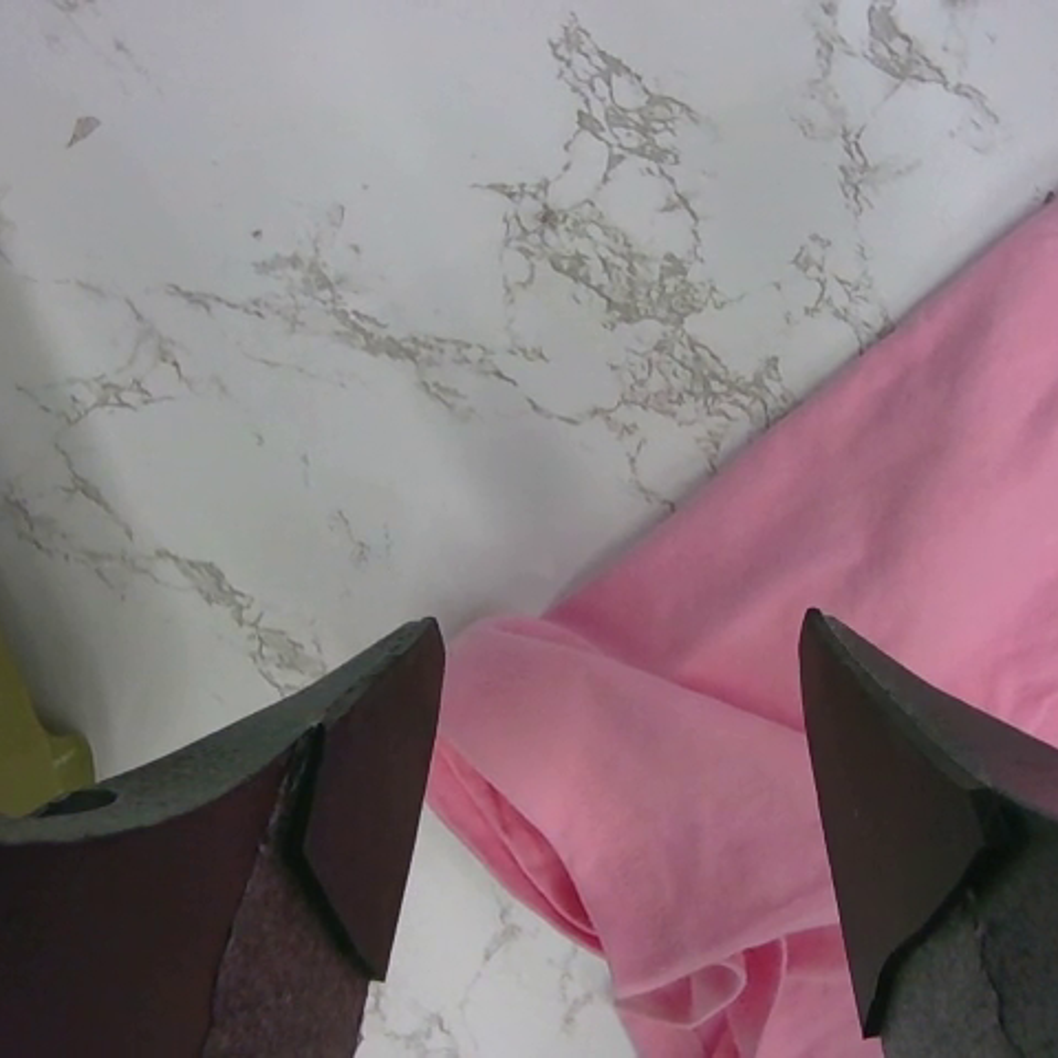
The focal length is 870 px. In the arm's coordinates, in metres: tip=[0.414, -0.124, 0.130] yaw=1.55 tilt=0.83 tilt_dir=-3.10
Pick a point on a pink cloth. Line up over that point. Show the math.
Pink cloth: pixel (1050, 494)
Going straight down, the gripper lands at: (648, 576)
Gap right in the picture: about 0.119 m
Gap up in the picture: about 0.023 m
Picture right, in the arm's axes = (cos(yaw), sin(yaw)) = (cos(1.55), sin(1.55)) = (0.021, 1.000)
Picture up, in the arm's axes = (-sin(yaw), cos(yaw)) = (-1.000, 0.021)
Move = gap right * picture right + gap up * picture up = 0.119 * (0.021, 1.000) + 0.023 * (-1.000, 0.021) = (-0.021, 0.119) m
New position = tip + move = (0.414, -0.124) + (-0.021, 0.119) = (0.393, -0.005) m
Length of the move = sqrt((-0.021)^2 + 0.119^2) = 0.121 m
Lined up already (within 0.02 m)? 0.121 >= 0.02, so no
